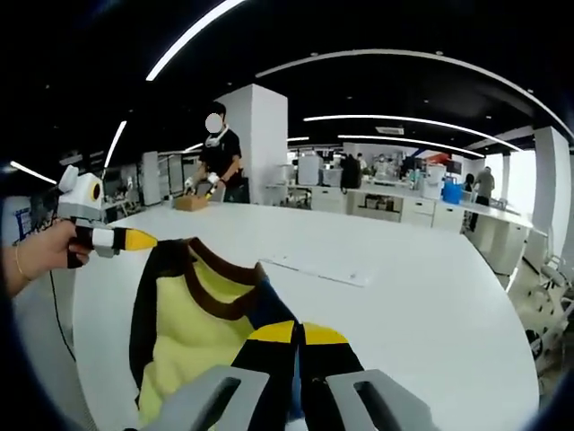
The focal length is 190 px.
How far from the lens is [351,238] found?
0.677m

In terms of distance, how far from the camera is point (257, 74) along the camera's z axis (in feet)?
7.323

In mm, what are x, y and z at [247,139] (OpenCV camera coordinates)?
(-764, -1500, 2727)

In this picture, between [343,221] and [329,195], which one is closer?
[343,221]

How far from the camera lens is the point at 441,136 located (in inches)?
153.01

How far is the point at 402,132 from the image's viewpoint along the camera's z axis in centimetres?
450.6

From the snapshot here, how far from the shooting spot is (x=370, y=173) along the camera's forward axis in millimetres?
4935

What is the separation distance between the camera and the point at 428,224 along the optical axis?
70.47 inches

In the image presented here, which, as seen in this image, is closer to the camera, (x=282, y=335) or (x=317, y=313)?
(x=282, y=335)

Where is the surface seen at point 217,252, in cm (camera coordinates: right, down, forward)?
(-24.6, 6.3, 57.1)

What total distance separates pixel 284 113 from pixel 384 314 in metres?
3.895

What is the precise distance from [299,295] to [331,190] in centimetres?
206.6

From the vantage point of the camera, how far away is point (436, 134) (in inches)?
155.84

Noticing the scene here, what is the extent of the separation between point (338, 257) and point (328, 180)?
6.606 ft

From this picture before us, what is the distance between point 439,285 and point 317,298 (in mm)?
310

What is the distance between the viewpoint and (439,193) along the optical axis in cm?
168.0

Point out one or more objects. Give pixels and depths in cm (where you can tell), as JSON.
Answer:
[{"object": "white table", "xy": [421, 315], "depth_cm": 28.1}, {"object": "template", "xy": [314, 268], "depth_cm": 48.5}, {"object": "garment", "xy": [193, 315]}, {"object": "cardboard box", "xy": [190, 203], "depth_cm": 116.4}, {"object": "white pillar", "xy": [264, 135], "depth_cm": 289.3}]

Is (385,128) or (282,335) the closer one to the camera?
(282,335)
